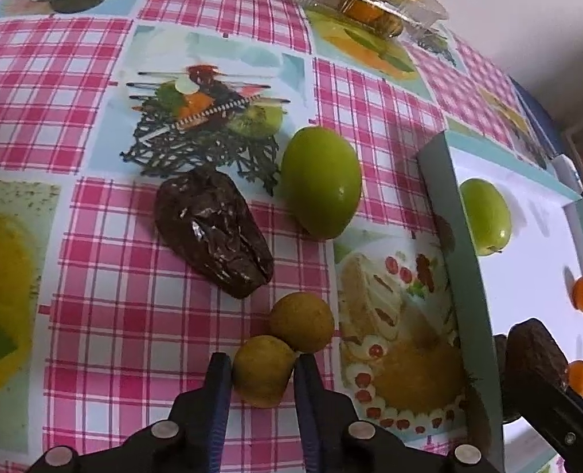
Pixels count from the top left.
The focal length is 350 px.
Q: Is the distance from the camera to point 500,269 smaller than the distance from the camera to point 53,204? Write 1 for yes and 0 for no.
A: 0
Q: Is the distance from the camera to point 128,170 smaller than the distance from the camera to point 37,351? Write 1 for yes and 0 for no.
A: 0
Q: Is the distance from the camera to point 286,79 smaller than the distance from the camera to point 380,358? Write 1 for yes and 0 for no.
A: 0
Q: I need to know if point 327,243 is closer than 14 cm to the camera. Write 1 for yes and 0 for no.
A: 0
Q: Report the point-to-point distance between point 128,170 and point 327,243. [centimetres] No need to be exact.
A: 10 cm
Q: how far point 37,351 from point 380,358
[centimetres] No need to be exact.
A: 15 cm
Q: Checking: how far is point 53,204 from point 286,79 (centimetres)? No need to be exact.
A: 16 cm
